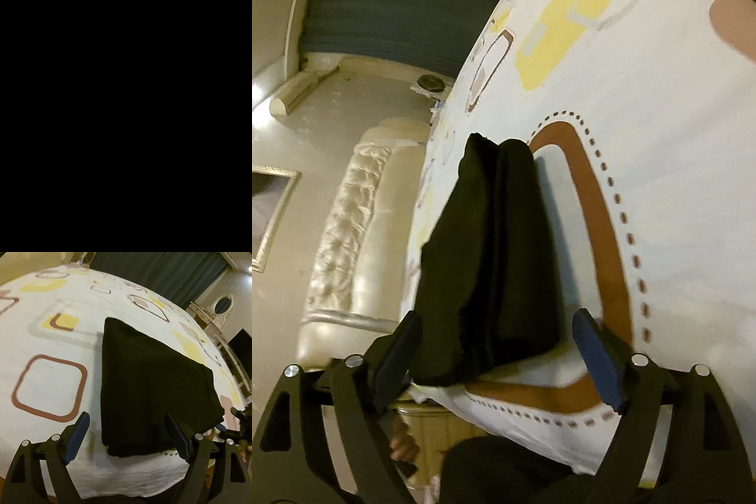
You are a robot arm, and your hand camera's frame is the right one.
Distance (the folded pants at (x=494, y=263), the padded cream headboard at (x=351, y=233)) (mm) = 1345
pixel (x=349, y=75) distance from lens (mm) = 1985
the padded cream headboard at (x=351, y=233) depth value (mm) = 1154
